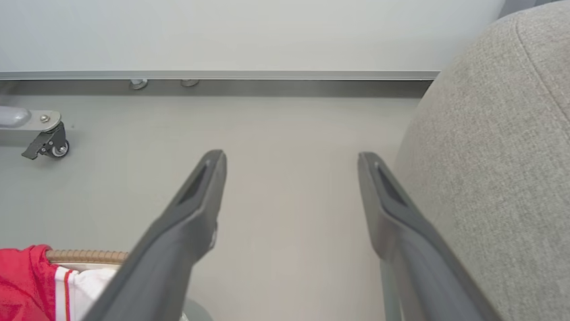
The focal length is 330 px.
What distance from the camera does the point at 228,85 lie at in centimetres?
68.0

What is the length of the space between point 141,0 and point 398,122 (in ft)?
1.55

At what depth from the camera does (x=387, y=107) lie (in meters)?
0.61

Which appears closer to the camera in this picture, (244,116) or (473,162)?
(473,162)

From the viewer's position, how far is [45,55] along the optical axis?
580mm

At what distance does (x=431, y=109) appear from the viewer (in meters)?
0.27

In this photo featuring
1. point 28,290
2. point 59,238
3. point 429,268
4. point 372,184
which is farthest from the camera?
point 59,238

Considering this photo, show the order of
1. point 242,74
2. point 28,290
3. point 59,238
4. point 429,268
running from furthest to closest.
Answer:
point 242,74 → point 59,238 → point 28,290 → point 429,268

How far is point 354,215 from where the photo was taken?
1.607ft

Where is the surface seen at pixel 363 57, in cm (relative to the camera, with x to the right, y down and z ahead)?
(13.3, -17.2, 54.4)

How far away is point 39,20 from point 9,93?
0.923 feet

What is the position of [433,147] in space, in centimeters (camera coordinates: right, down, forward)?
(11.1, -1.0, 24.7)

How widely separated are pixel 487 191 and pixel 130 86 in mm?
701

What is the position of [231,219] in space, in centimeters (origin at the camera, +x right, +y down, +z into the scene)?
(-7.9, 8.6, 49.7)

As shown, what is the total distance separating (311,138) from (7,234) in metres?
0.51

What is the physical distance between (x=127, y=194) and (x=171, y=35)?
10.68 inches

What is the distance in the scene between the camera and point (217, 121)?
2.035 feet

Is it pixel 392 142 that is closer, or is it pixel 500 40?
pixel 500 40

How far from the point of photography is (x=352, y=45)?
0.53 meters

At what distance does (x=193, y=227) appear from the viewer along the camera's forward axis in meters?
0.08

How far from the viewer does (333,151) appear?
56.0 centimetres

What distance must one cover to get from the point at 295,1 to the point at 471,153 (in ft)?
1.21

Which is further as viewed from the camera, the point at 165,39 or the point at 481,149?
the point at 165,39
